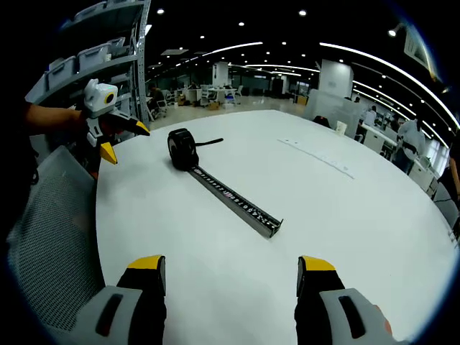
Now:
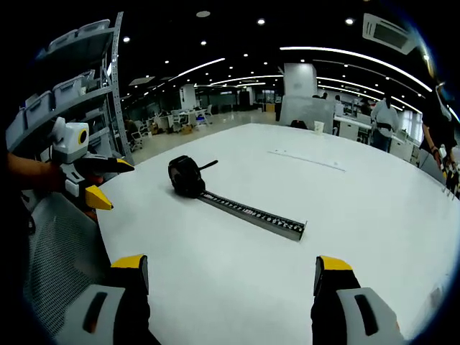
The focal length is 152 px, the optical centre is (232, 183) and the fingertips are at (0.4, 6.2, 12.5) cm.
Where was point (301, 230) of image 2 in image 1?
[274, 227]
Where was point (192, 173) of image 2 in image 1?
[186, 147]
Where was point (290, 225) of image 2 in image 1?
[264, 218]
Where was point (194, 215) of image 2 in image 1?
[180, 187]
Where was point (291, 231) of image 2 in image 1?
[263, 226]
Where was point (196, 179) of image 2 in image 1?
[190, 153]
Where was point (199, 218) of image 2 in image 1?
[183, 192]
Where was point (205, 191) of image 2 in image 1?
[197, 166]
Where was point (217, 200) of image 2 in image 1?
[204, 176]
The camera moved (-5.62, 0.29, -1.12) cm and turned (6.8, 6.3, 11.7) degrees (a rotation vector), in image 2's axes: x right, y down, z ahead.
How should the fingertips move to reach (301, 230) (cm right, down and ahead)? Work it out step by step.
Match in image 1: (274, 227)
Lens distortion: too large to triangulate
Depth by eye ≈ 21.1 cm
Right of the camera ≈ 10.7 cm
Down from the camera ≈ 7.3 cm
From the fingertips = (right, down, depth) - fingertips = (10.7, 7.3, 21.1) - (0.4, 6.2, 12.5) = (10.3, 1.1, 8.6) cm
If I closed now, would that point be between the fingertips? no
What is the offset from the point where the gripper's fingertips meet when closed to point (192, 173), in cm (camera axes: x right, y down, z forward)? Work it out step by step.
Match in image 1: (186, 147)
Lens distortion: small
With the camera's turn undone = (186, 147) rotated by (-6.8, -6.3, -11.7) degrees = (163, 176)
Disparity in x = 163 - 192 = -29 px
Pixels from centre = 163 - 232 = -69 px
Depth = (focal length * move right - pixels from centre * move ahead) / disparity = (152 * (-5.62) - (-69) * (-1.12)) / (-29) = (-854.24 - 77.28) / (-29) = -931.52 / (-29) = 32.1 cm
Right of the camera ≈ -8.6 cm
Down from the camera ≈ -2.2 cm
From the fingertips = (right, down, depth) - fingertips = (-8.6, -2.2, 32.1) - (0.4, 6.2, 12.5) = (-9.0, -8.4, 19.6) cm
If I closed now, would that point be between the fingertips? no
